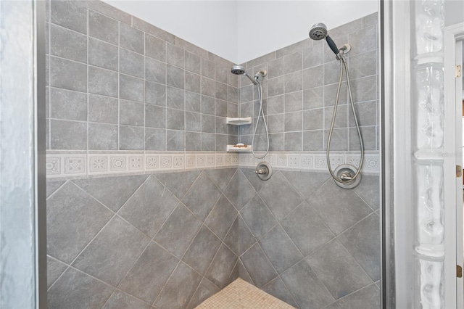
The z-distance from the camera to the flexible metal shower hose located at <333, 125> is 1.41 m.
